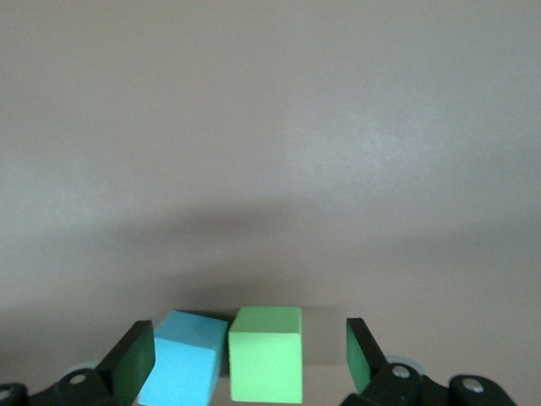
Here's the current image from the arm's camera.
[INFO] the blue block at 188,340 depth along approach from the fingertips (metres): 0.11
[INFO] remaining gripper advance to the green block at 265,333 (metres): 0.10
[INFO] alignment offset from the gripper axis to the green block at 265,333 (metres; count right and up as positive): [+0.01, -0.06]
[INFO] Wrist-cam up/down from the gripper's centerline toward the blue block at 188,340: down
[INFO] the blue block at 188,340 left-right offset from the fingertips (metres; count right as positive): -0.06
